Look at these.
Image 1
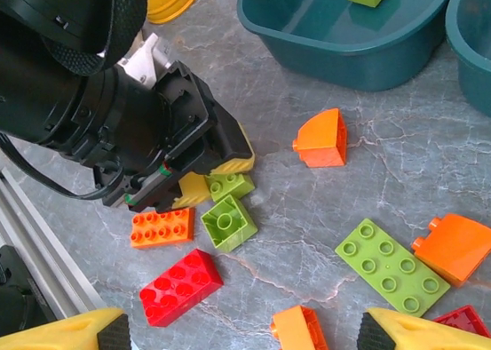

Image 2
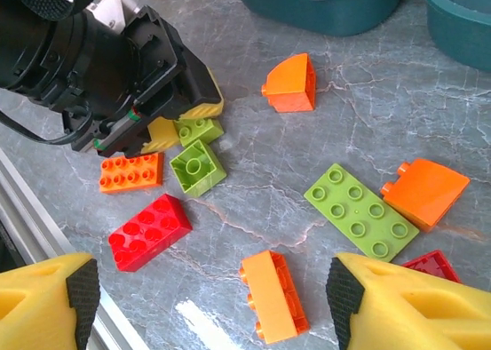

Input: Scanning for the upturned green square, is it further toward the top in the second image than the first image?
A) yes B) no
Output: A) yes
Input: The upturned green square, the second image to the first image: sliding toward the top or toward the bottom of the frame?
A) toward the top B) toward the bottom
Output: B) toward the bottom
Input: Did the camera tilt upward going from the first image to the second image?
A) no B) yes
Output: A) no
